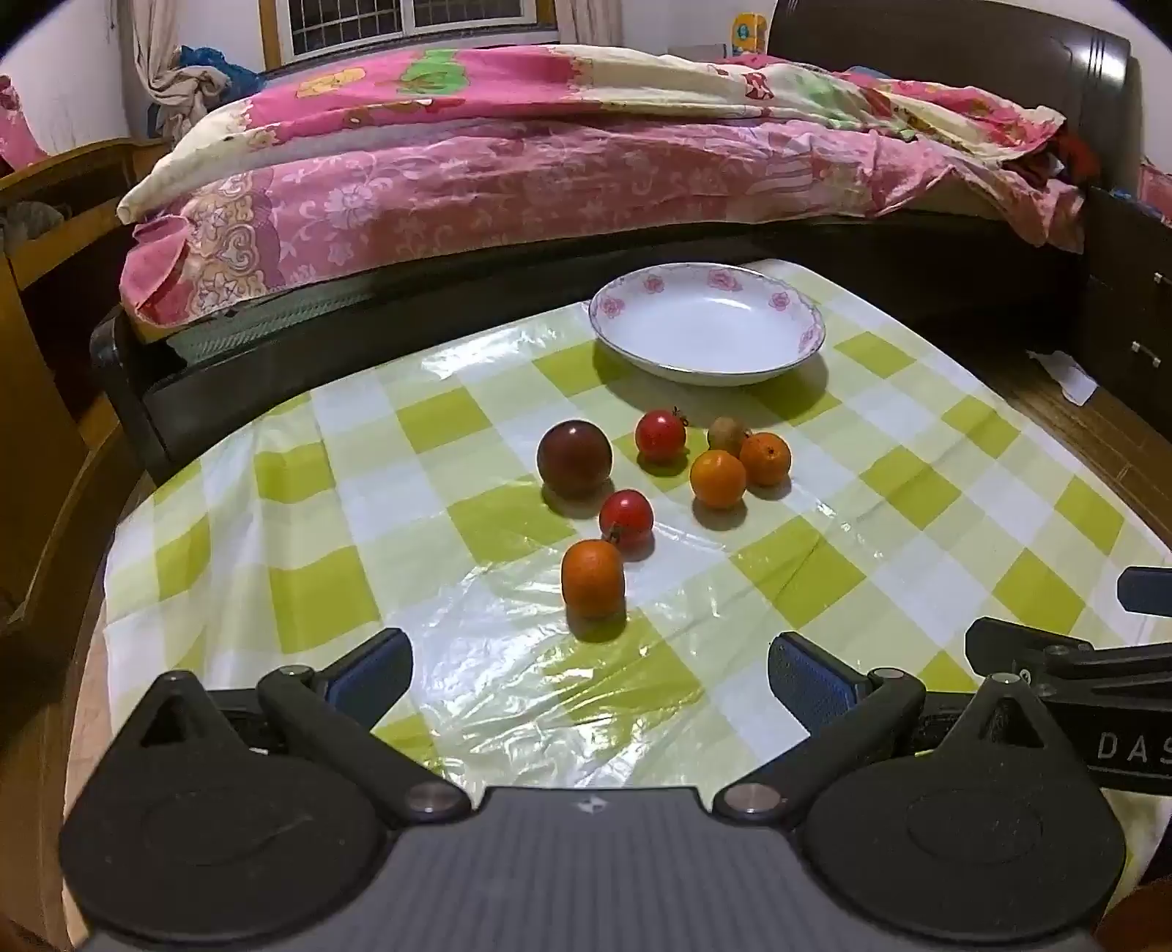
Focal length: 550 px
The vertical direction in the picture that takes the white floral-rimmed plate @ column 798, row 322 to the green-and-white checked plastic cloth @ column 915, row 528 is down.
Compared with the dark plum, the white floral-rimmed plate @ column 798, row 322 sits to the right in the photo.
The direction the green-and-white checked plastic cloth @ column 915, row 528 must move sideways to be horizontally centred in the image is left.
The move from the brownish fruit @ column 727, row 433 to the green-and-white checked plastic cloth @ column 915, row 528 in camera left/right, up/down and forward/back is 110 mm right, 58 mm down and 40 mm back.
